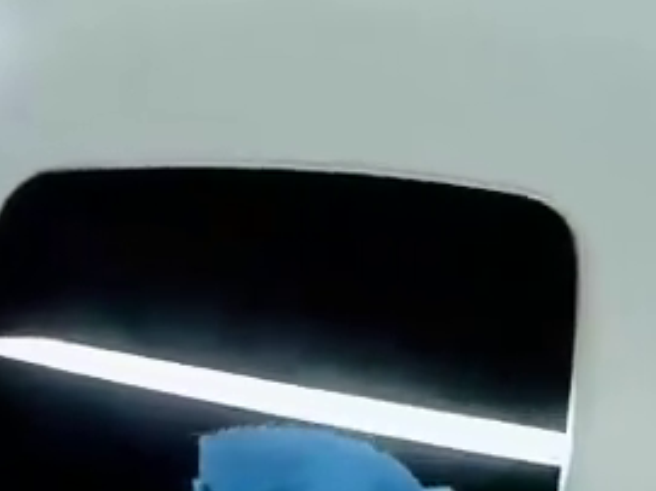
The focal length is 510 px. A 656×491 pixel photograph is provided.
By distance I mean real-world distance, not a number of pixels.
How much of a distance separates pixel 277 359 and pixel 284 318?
1.3cm

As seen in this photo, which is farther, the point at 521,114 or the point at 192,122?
the point at 192,122

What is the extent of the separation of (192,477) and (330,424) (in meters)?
0.04

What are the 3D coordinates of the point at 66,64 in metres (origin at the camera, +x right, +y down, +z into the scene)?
(-0.145, -0.116, 0.262)

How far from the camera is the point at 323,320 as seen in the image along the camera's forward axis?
0.15m

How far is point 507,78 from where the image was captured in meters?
0.20

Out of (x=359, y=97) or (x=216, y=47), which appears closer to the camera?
(x=359, y=97)

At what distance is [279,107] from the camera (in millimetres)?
205

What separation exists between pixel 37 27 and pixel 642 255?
1.239 feet

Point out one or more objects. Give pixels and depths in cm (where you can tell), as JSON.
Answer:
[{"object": "white table", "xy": [410, 20], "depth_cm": 22.5}, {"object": "dark rectangular mirror", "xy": [269, 359]}]

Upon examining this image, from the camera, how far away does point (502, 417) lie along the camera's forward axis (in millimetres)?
127

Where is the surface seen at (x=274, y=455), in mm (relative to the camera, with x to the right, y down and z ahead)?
(-11, 47, 107)

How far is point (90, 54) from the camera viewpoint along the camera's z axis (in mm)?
261

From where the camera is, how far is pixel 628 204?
16.1 cm

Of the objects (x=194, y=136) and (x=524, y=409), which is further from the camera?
(x=194, y=136)

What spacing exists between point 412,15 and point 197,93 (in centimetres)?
10.7

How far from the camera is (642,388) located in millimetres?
129

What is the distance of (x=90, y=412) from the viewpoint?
0.14m
